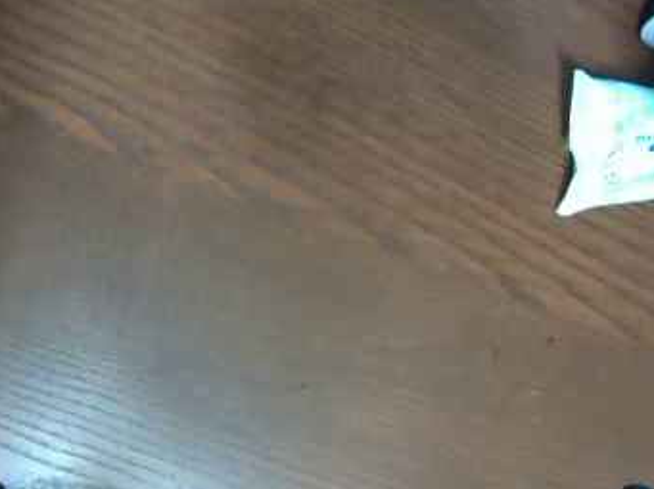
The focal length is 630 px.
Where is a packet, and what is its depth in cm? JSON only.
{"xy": [639, 125], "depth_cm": 39.5}
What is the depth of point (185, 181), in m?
0.36
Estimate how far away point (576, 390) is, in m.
0.41
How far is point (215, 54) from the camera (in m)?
0.35
